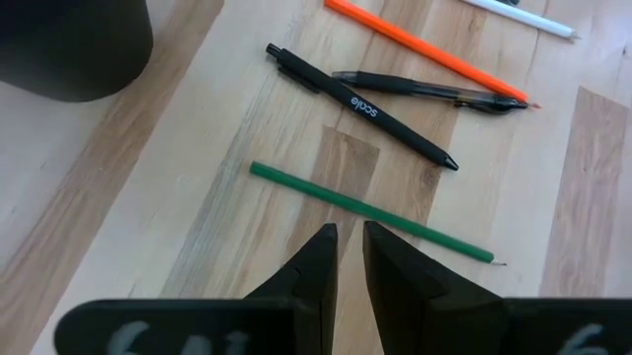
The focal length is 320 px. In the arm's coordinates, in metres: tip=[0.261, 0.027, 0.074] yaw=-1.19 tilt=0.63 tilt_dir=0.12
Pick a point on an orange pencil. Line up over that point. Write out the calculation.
Orange pencil: at (360, 18)
Where the gripper would land: (311, 247)
Gap right in the picture: about 0.032 m
Gap up in the picture: about 0.156 m
Picture right, in the arm's axes = (cos(yaw), sin(yaw)) = (cos(-1.19), sin(-1.19)) = (0.372, -0.928)
Picture up, in the arm's axes = (-sin(yaw), cos(yaw)) = (0.928, 0.372)
Move = gap right * picture right + gap up * picture up = 0.032 * (0.372, -0.928) + 0.156 * (0.928, 0.372) = (0.157, 0.028) m
Target = tip + move = (0.261, 0.027) + (0.157, 0.028) = (0.418, 0.055) m
Distance to move = sqrt(0.157^2 + 0.028^2) = 0.159 m
Lined up to begin with (within 0.02 m)? 0.159 >= 0.02, so no
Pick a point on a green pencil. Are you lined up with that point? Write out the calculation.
Green pencil: at (262, 171)
Where the gripper would land: (311, 247)
Gap right in the picture: about -0.031 m
Gap up in the picture: about 0.045 m
Picture right, in the arm's axes = (cos(yaw), sin(yaw)) = (cos(-1.19), sin(-1.19)) = (0.372, -0.928)
Picture up, in the arm's axes = (-sin(yaw), cos(yaw)) = (0.928, 0.372)
Move = gap right * picture right + gap up * picture up = -0.031 * (0.372, -0.928) + 0.045 * (0.928, 0.372) = (0.030, 0.046) m
Target = tip + move = (0.261, 0.027) + (0.030, 0.046) = (0.291, 0.073) m
Distance to move = sqrt(0.030^2 + 0.046^2) = 0.055 m
Lined up (within 0.02 m)? 0.055 >= 0.02, so no
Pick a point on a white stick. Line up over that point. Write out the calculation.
White stick: at (525, 16)
Where the gripper would land: (311, 247)
Gap right in the picture: about 0.167 m
Gap up in the picture: about 0.177 m
Picture right, in the arm's axes = (cos(yaw), sin(yaw)) = (cos(-1.19), sin(-1.19)) = (0.372, -0.928)
Picture up, in the arm's axes = (-sin(yaw), cos(yaw)) = (0.928, 0.372)
Move = gap right * picture right + gap up * picture up = 0.167 * (0.372, -0.928) + 0.177 * (0.928, 0.372) = (0.226, -0.089) m
Target = tip + move = (0.261, 0.027) + (0.226, -0.089) = (0.487, -0.062) m
Distance to move = sqrt(0.226^2 + (-0.089)^2) = 0.243 m
Lined up to begin with (within 0.02 m)? 0.243 >= 0.02, so no
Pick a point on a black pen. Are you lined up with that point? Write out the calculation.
Black pen: at (294, 67)
Where the gripper would land: (311, 247)
Gap right in the picture: about -0.013 m
Gap up in the picture: about 0.112 m
Picture right, in the arm's axes = (cos(yaw), sin(yaw)) = (cos(-1.19), sin(-1.19)) = (0.372, -0.928)
Picture up, in the arm's axes = (-sin(yaw), cos(yaw)) = (0.928, 0.372)
Move = gap right * picture right + gap up * picture up = -0.013 * (0.372, -0.928) + 0.112 * (0.928, 0.372) = (0.099, 0.054) m
Target = tip + move = (0.261, 0.027) + (0.099, 0.054) = (0.360, 0.081) m
Distance to move = sqrt(0.099^2 + 0.054^2) = 0.113 m
Lined up (within 0.02 m)? 0.113 >= 0.02, so no
